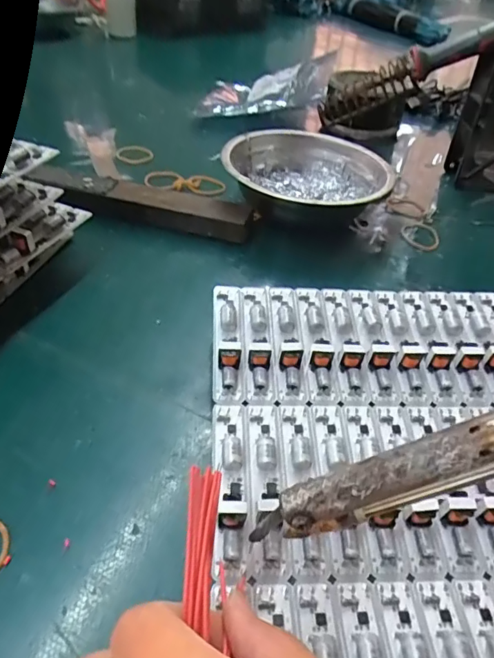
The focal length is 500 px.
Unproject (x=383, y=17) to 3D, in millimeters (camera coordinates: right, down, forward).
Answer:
(304, -691, 1108)

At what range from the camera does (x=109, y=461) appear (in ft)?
0.718

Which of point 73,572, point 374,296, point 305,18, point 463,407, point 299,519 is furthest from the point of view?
point 305,18

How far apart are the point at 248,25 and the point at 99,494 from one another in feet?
3.705

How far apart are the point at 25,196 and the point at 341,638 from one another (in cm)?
26.9

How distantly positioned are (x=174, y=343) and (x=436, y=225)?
0.237 metres

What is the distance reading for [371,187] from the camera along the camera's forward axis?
39.3 cm

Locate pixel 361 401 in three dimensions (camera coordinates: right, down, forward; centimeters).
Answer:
(5.5, 3.5, 23.7)

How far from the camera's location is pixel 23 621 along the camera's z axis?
6.73 inches

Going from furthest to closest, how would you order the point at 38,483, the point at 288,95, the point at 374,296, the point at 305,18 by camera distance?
the point at 305,18 → the point at 288,95 → the point at 374,296 → the point at 38,483

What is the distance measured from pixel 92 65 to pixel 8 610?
91.7 cm

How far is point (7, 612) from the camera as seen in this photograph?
17.2 cm

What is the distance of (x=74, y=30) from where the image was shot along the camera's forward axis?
0.846 meters

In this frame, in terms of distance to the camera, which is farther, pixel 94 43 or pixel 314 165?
pixel 94 43

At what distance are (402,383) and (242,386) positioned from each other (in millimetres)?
79

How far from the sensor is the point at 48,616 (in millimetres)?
172

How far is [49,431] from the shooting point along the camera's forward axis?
0.228 metres

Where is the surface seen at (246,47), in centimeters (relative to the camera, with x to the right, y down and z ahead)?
(-0.1, -58.9, 104.7)

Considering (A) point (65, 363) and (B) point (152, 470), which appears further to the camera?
(A) point (65, 363)

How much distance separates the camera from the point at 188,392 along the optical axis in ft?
0.823

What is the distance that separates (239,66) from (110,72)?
310 millimetres

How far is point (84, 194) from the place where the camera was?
14.50 inches

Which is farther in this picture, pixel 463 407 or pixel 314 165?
pixel 314 165
